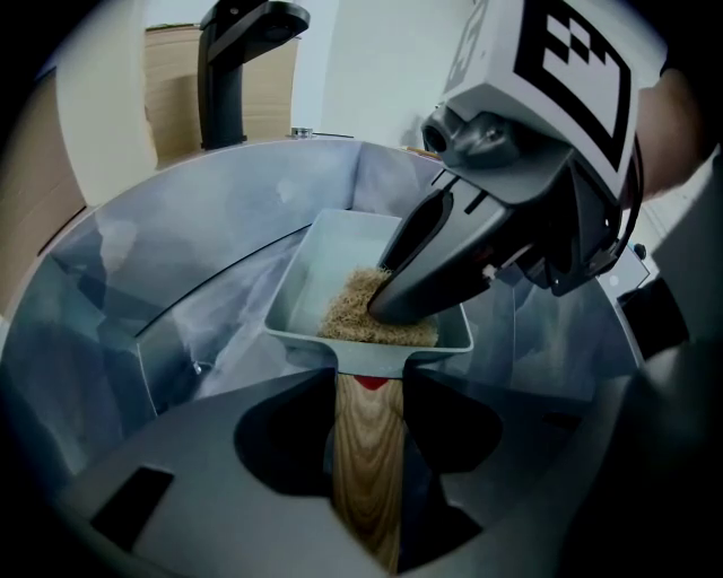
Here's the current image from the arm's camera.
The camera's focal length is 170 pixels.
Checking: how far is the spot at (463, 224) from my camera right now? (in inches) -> ~2.5 inches
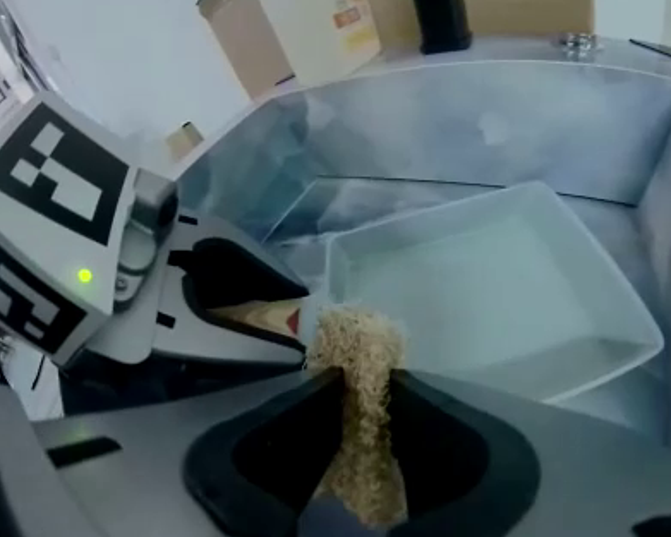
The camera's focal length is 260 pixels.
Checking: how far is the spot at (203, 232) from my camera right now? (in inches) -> ~6.5 inches
